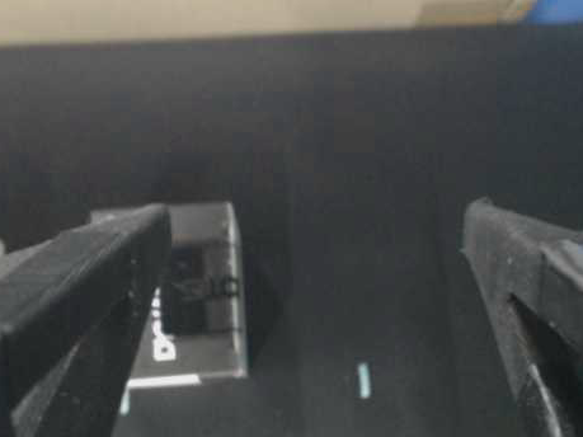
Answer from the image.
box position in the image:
(194, 296)
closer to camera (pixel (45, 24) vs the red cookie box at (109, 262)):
no red cookie box visible
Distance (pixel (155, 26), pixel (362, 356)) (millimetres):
164
